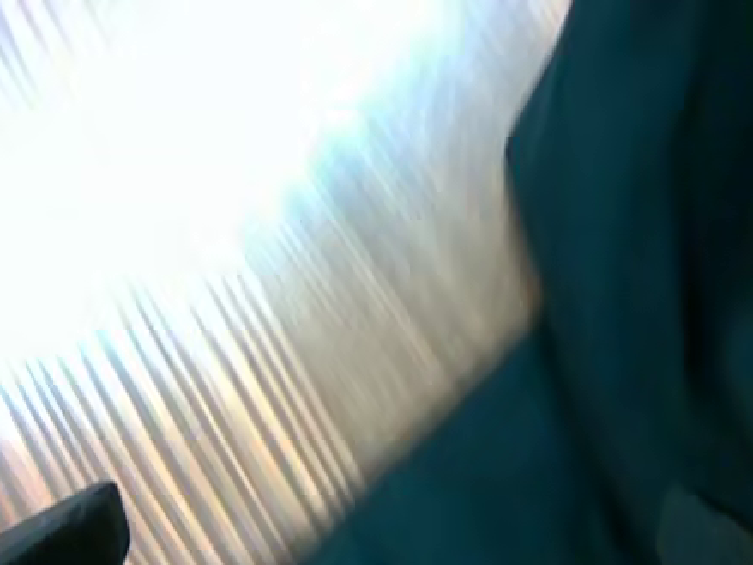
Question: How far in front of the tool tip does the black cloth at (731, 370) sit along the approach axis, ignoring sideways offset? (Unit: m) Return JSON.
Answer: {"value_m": 0.079}

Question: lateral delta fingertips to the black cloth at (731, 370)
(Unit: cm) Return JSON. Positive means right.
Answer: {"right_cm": 10.2}

